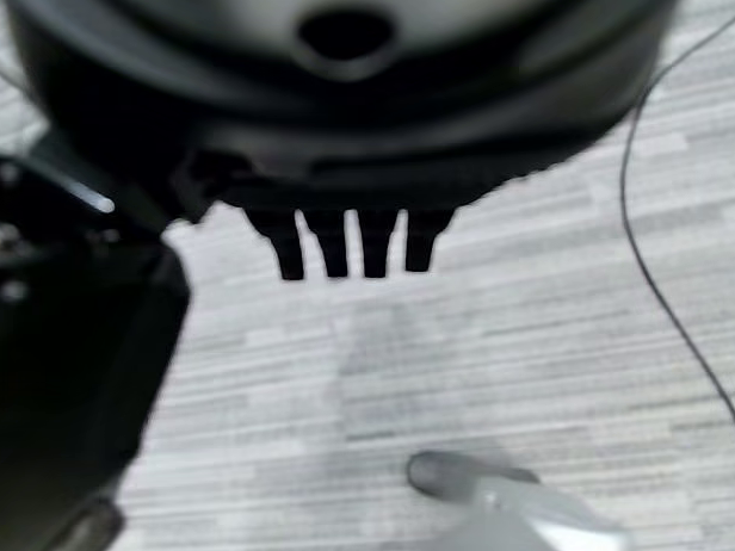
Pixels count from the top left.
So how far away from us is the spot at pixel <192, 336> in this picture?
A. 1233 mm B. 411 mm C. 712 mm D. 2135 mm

C.

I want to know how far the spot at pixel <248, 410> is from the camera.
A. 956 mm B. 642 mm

B.

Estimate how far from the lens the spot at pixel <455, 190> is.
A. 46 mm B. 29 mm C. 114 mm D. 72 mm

D.

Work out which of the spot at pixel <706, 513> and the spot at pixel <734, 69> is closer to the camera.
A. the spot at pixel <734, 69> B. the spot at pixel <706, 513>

B.

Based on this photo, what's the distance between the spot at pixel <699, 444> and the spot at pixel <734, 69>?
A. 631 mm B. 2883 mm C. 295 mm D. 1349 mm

A.

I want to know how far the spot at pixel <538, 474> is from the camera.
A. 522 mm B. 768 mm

A.

